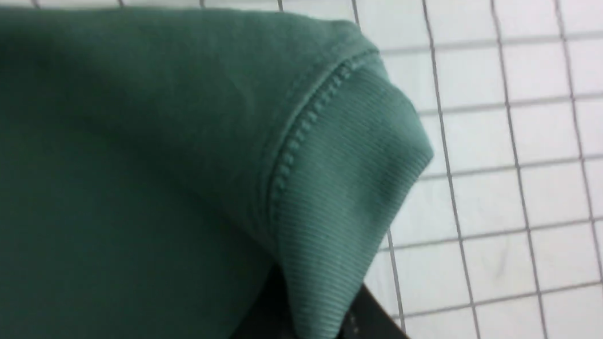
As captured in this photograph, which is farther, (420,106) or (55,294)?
(420,106)

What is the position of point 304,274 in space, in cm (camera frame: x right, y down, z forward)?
(0.1, 1.8, 8.9)

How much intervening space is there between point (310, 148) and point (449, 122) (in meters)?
0.27

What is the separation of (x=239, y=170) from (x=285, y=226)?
0.02 m

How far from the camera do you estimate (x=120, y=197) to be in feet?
0.56

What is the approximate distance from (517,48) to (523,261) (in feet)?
0.46

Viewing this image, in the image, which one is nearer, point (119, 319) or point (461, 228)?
point (119, 319)

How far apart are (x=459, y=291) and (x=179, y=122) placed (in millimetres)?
263

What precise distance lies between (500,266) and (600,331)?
7.7cm

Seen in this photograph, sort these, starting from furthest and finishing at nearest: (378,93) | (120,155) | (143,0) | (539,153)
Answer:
(539,153), (143,0), (120,155), (378,93)

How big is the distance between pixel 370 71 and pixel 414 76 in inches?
9.85

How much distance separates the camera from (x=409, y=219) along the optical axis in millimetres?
327

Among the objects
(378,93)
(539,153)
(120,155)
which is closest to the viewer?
(378,93)

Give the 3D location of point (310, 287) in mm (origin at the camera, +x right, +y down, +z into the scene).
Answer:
(1, 20, 89)

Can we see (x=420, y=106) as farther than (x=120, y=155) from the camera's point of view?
Yes

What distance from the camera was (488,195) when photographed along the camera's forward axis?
338 mm

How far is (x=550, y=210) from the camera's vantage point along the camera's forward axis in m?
0.34

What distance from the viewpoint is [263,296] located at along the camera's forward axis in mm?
97

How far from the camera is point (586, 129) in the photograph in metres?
0.35

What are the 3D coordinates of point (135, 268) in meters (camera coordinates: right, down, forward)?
(-0.056, 0.033, 0.175)

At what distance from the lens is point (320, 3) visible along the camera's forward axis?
0.33 meters

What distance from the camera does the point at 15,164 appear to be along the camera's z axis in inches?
6.67

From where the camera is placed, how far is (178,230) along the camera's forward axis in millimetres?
175
